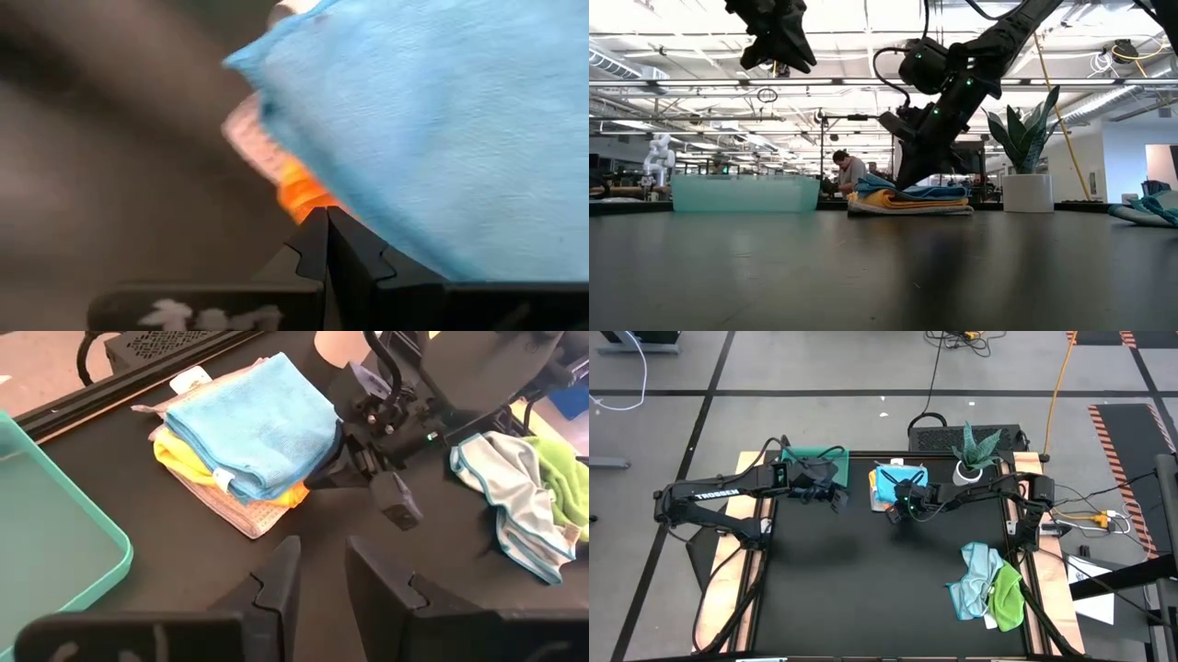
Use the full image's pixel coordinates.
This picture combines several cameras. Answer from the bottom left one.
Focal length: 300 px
Seen from the wrist camera, the yellow-orange towel at 184,455 is offset from the fingertips by 5.1 inches to the left.
Looking down the gripper's axis, the fingertips are behind the yellow-orange towel at 184,455 by 8.5 inches.
